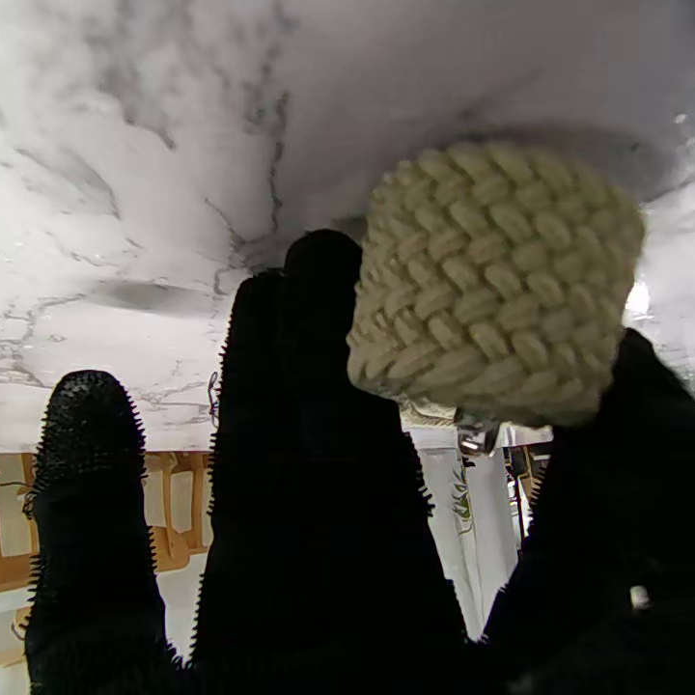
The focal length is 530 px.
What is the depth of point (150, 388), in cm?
22.9
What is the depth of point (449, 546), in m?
1.285
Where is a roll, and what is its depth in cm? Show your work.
Location: (493, 281)
Endpoints: (468, 414), (522, 146)
Size in the image = √((522 − 468)² + (414 − 146)²) = 273 px
True size ≈ 3.9 cm
Depth = focal length × true size / size in the image = 530 × 3.9 / 273 = 7.6 cm
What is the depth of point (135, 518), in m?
0.123
